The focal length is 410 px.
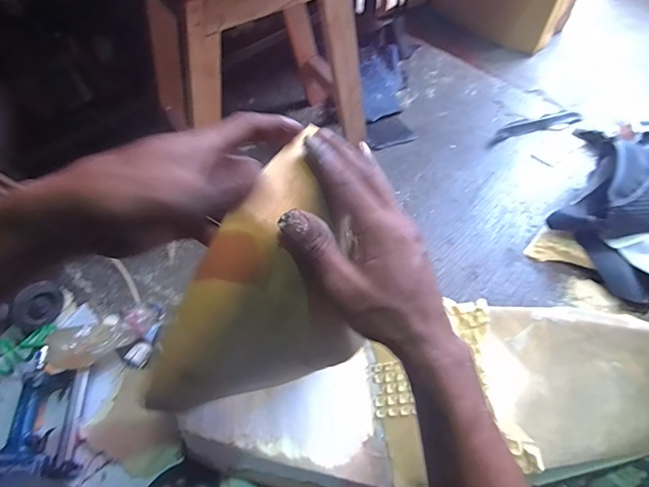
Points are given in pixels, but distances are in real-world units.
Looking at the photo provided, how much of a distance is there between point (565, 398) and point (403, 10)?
152.4 cm

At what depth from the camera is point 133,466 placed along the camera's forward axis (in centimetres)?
61.2

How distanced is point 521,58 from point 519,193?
2.565ft

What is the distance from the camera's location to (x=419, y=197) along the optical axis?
93.7cm

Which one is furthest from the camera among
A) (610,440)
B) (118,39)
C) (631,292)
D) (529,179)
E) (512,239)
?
(118,39)

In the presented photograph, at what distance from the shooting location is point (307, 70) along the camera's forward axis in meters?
1.03

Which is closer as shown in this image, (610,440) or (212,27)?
(610,440)

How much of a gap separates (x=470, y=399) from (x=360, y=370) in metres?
0.35

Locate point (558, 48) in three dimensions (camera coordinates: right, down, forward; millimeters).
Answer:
(812, -678, 1447)

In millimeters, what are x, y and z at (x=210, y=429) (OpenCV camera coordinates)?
(-154, 249, 541)

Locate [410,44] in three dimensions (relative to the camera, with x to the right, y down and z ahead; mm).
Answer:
(257, -600, 1236)

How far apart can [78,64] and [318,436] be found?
3.528ft

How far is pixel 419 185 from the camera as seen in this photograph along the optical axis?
0.96 meters

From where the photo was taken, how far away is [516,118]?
106.6cm

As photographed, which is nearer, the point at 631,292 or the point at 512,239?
the point at 631,292

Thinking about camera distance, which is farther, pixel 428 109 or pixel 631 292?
pixel 428 109

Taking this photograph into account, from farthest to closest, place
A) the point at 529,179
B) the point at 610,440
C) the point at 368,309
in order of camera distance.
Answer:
the point at 529,179 → the point at 610,440 → the point at 368,309

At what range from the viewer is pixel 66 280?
802 millimetres

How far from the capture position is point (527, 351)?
0.57 meters

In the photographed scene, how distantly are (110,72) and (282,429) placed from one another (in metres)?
1.06

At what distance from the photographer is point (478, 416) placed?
253 mm

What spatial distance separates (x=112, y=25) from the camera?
1030mm

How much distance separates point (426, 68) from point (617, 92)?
0.63m
